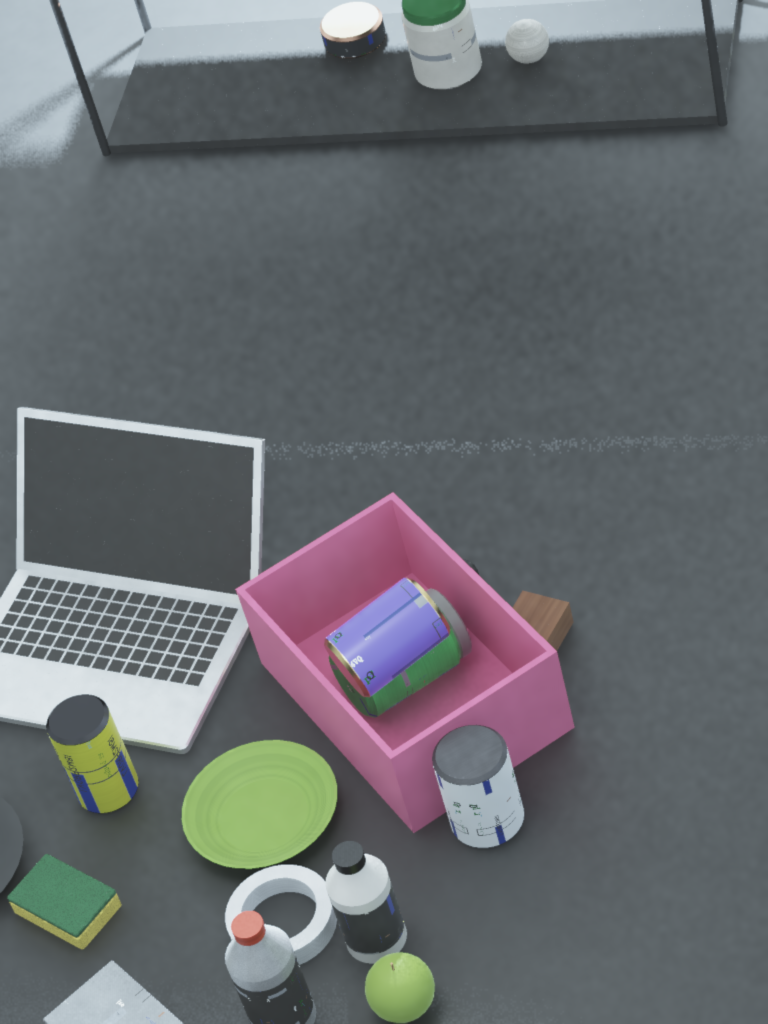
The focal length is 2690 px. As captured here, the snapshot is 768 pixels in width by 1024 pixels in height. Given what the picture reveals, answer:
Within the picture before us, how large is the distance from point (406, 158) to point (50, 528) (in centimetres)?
74.8

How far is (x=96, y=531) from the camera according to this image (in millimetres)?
2992

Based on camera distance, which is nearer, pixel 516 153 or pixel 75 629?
pixel 75 629

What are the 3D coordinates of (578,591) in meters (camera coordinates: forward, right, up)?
(2.870, 0.207, -0.085)

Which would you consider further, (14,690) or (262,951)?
(14,690)

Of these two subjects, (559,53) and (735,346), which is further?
(559,53)

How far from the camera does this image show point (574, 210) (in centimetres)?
330.1

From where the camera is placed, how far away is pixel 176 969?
2634 millimetres

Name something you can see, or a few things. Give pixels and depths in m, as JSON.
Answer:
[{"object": "laptop", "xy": [128, 571], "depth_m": 2.986}, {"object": "can", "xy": [478, 786], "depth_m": 2.587}]

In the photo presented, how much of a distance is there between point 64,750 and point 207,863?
0.184 meters

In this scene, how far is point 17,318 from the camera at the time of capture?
3369mm

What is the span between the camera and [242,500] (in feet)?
9.549

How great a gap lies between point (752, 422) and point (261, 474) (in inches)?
21.75

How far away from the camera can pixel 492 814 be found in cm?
262.1

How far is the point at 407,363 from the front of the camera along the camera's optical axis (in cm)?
317.0

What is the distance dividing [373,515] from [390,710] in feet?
0.684

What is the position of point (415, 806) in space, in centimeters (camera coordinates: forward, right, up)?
(266.9, 3.1, -29.2)

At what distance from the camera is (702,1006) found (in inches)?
97.93
